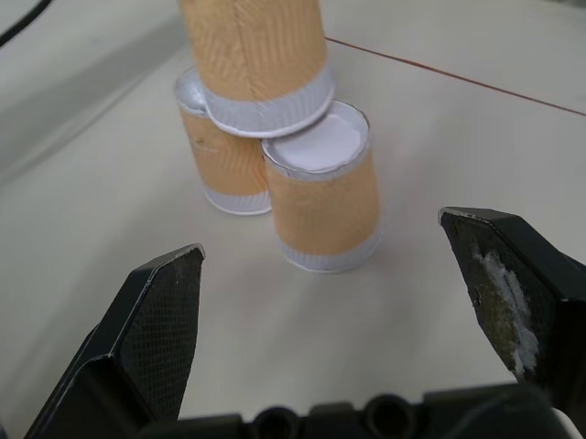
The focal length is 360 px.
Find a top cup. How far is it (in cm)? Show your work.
Location: (261, 55)
Opposite edges: (200, 74), (325, 50)
Span in the image = √((325 − 200)² + (74 − 50)²) = 127 px
Physical span ≈ 5.7 cm
Depth = focal length × physical span / span in the image = 360 × 5.7 / 127 = 16.2 cm
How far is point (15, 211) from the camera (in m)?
0.261
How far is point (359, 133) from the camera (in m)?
0.171
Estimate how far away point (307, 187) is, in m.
0.167
